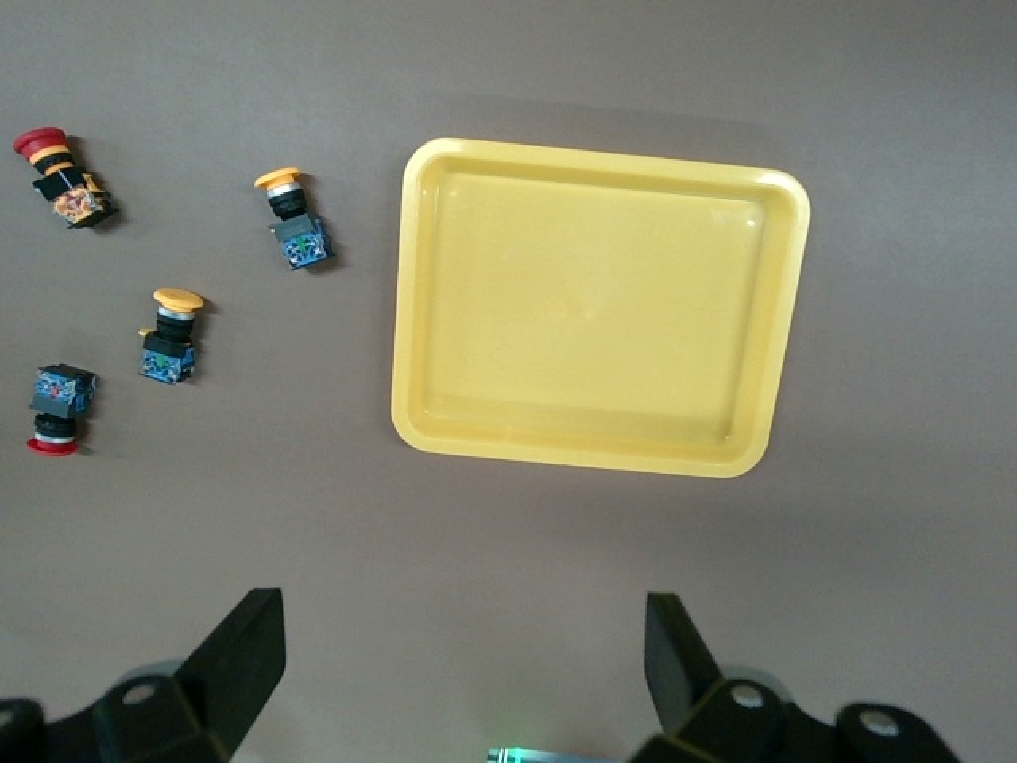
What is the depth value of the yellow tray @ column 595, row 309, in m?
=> 0.545
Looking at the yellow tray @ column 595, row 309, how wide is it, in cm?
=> 33.2
